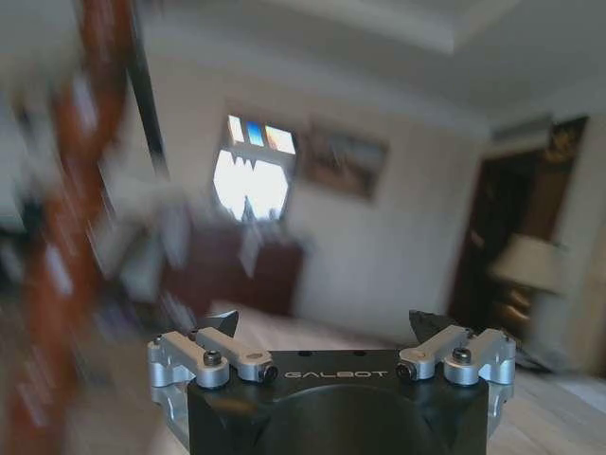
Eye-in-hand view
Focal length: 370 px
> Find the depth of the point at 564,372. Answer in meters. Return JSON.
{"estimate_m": 2.143}
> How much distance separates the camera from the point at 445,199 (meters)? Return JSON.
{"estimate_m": 3.794}
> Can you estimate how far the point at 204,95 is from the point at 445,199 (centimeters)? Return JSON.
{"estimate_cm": 254.3}
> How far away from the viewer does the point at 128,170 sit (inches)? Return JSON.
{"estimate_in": 131.8}
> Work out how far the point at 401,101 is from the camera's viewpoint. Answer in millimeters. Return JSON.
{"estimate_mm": 3655}
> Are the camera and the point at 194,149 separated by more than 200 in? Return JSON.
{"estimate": false}
